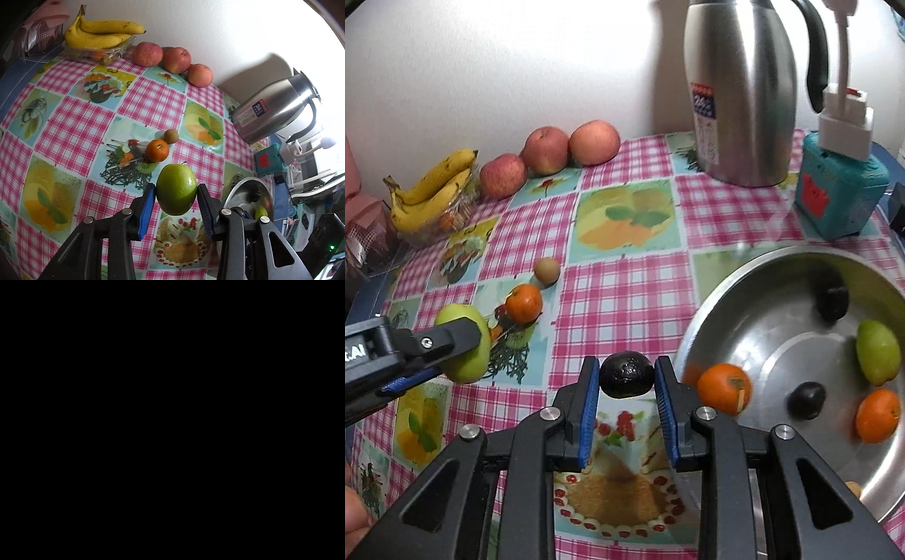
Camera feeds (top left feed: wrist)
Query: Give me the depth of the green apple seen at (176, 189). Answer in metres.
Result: 0.103 metres
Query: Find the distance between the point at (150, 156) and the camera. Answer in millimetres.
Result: 201 millimetres
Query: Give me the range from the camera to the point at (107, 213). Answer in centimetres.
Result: 16.0 centimetres
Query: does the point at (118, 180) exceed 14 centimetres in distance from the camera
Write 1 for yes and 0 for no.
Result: 1
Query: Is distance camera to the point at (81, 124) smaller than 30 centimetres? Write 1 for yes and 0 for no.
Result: 1
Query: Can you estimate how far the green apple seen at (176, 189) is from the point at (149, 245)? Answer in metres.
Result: 0.138 metres
